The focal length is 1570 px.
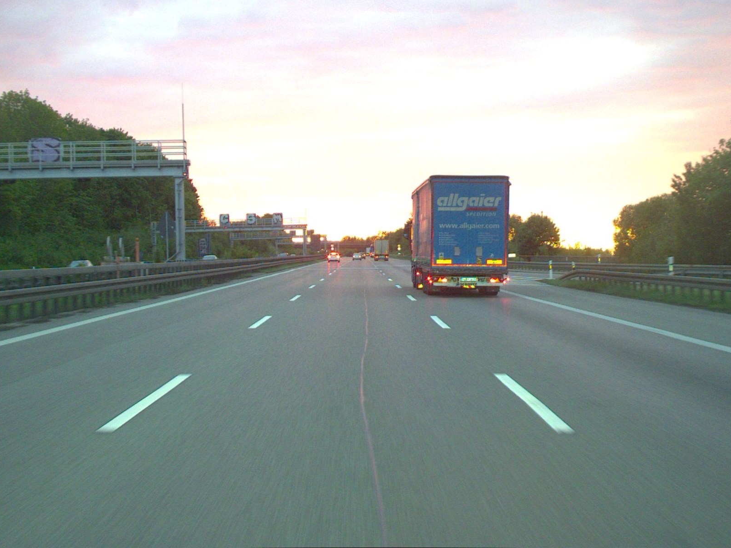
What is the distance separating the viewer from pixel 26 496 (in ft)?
31.8

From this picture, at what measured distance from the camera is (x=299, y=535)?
8.38 meters

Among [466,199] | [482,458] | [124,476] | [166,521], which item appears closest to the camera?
[166,521]

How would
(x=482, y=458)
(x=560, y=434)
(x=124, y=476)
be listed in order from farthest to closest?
(x=560, y=434)
(x=482, y=458)
(x=124, y=476)

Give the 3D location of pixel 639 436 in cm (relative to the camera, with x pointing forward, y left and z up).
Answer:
(1299, -228, -134)

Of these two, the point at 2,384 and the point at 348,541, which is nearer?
the point at 348,541

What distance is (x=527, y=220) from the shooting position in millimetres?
50377

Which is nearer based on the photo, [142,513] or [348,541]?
[348,541]

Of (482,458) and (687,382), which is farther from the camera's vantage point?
(687,382)

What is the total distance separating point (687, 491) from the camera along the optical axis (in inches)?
395

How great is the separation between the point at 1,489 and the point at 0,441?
2640 millimetres

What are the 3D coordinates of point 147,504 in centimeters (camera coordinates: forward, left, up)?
(951, 132, -139)

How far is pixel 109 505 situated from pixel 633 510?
124 inches

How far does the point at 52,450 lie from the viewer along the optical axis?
470 inches

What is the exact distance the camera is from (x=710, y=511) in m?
9.19

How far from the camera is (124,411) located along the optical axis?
14.8m

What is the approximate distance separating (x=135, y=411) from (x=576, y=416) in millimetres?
4135

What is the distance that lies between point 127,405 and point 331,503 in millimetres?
6420

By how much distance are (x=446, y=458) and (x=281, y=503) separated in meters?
2.50

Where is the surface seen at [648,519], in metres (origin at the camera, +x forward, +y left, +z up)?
(8.90, -1.61, -1.39)

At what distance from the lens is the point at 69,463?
36.6 ft

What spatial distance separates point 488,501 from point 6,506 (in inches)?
115

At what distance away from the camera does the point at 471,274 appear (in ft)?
167
